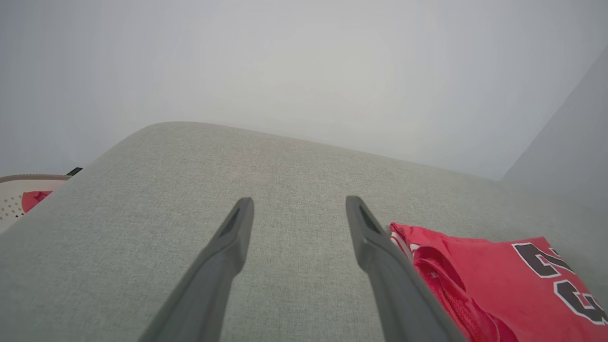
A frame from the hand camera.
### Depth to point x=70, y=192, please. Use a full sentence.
Looking through the camera, point x=70, y=192 is about 260 millimeters away.

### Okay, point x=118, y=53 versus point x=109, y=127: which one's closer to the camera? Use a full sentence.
Between point x=109, y=127 and point x=118, y=53, the nearer to the camera turns out to be point x=118, y=53.

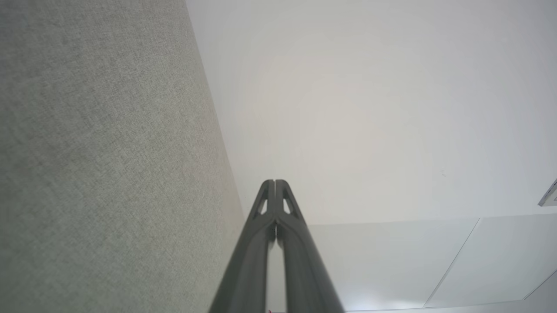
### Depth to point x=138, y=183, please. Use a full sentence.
Looking through the camera, point x=138, y=183 is about 178 millimeters away.

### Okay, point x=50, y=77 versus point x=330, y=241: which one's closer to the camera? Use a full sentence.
Between point x=330, y=241 and point x=50, y=77, the nearer to the camera turns out to be point x=50, y=77.

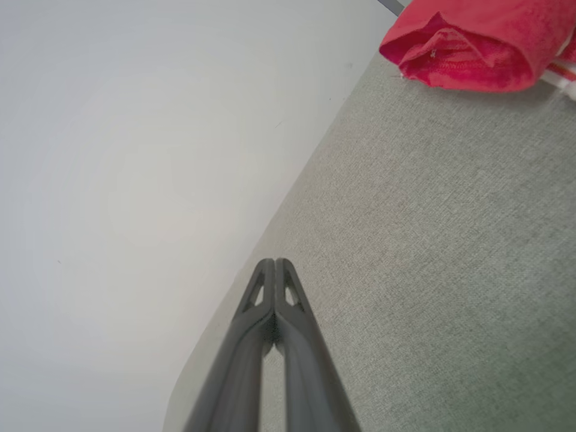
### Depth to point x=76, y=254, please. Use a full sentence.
Looking through the camera, point x=76, y=254 is about 569 millimeters away.

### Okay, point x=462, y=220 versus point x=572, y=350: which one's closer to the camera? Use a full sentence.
Between point x=572, y=350 and point x=462, y=220, the nearer to the camera turns out to be point x=572, y=350.

